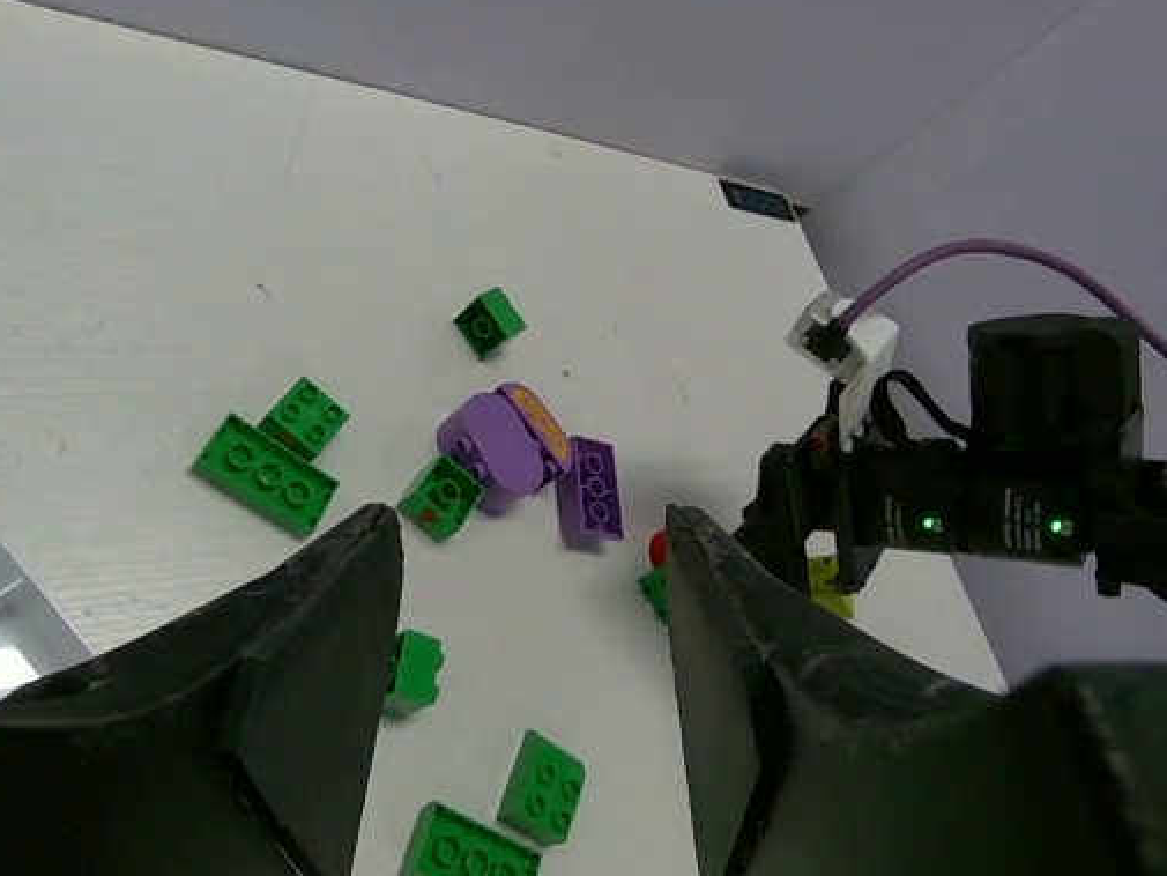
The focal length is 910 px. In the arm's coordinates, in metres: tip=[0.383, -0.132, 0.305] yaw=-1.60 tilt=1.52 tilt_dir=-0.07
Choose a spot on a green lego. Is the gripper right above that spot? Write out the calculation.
Green lego: at (458, 858)
Spot straight below the gripper: (88, 825)
Gap right in the picture ≈ 0.157 m
Gap up in the picture ≈ 0.005 m (measured parallel to the ground, though from here the point appears below the landing spot)
Picture right, in the arm's axes = (cos(yaw), sin(yaw)) = (cos(-1.60), sin(-1.60)) = (-0.029, -1.000)
Picture up, in the arm's axes = (-sin(yaw), cos(yaw)) = (1.000, -0.029)
Move = gap right * picture right + gap up * picture up = 0.157 * (-0.029, -1.000) + 0.005 * (1.000, -0.029) = (0.000, -0.157) m
Goal = tip + move = (0.383, -0.132) + (0.000, -0.157) = (0.383, -0.289) m
Length of the move = sqrt(0.000^2 + (-0.157)^2) = 0.157 m
Lined up (within 0.02 m)? 0.157 >= 0.02, so no
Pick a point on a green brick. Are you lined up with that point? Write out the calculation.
Green brick: at (546, 782)
Spot straight below the gripper: (88, 825)
Gap right in the picture ≈ 0.197 m
Gap up in the picture ≈ 0.043 m
Picture right, in the arm's axes = (cos(yaw), sin(yaw)) = (cos(-1.60), sin(-1.60)) = (-0.029, -1.000)
Picture up, in the arm's axes = (-sin(yaw), cos(yaw)) = (1.000, -0.029)
Move = gap right * picture right + gap up * picture up = 0.197 * (-0.029, -1.000) + 0.043 * (1.000, -0.029) = (0.037, -0.198) m
Goal = tip + move = (0.383, -0.132) + (0.037, -0.198) = (0.420, -0.330) m
Length of the move = sqrt(0.037^2 + (-0.198)^2) = 0.201 m
Lined up (within 0.02 m)? 0.201 >= 0.02, so no
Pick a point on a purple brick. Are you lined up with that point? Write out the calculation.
Purple brick: at (588, 495)
Spot straight below the gripper: (88, 825)
Gap right in the picture ≈ 0.218 m
Gap up in the picture ≈ 0.210 m
Picture right, in the arm's axes = (cos(yaw), sin(yaw)) = (cos(-1.60), sin(-1.60)) = (-0.029, -1.000)
Picture up, in the arm's axes = (-sin(yaw), cos(yaw)) = (1.000, -0.029)
Move = gap right * picture right + gap up * picture up = 0.218 * (-0.029, -1.000) + 0.210 * (1.000, -0.029) = (0.204, -0.224) m
Goal = tip + move = (0.383, -0.132) + (0.204, -0.224) = (0.587, -0.356) m
Length of the move = sqrt(0.204^2 + (-0.224)^2) = 0.303 m
Lined up (within 0.02 m)? 0.303 >= 0.02, so no
